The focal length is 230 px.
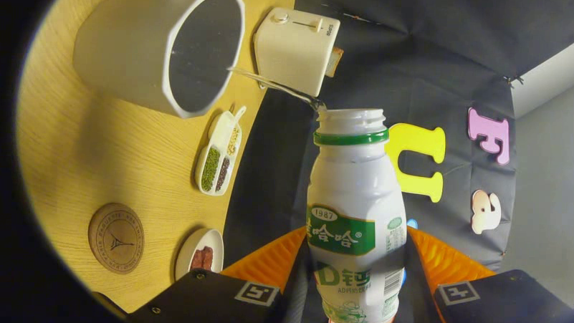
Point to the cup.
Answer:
(165, 49)

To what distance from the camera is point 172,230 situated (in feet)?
0.937

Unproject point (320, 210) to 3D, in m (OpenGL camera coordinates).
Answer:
(0.014, -0.026, -0.106)

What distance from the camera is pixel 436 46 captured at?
2.201 feet

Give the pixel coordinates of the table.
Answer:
(97, 156)

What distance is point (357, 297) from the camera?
0.107 meters

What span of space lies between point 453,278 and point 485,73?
3.617 ft

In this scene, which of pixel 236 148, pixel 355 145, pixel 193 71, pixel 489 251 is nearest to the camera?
pixel 355 145

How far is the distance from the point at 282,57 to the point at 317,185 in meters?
0.372

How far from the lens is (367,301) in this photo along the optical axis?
4.22 inches

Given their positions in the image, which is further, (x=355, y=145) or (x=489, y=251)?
(x=489, y=251)

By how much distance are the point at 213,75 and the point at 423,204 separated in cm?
76.4

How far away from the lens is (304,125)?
71.1cm

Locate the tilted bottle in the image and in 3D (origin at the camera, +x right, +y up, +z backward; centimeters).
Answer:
(355, 220), at (2.8, -3.0, -9.6)

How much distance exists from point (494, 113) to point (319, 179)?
103.6 centimetres

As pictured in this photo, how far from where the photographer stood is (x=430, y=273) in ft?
0.255

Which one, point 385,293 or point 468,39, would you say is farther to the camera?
point 468,39

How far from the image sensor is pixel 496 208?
25.52 inches

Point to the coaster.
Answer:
[116, 238]

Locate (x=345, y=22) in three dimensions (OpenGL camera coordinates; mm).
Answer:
(180, 597, -719)

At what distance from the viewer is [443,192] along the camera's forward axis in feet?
2.205
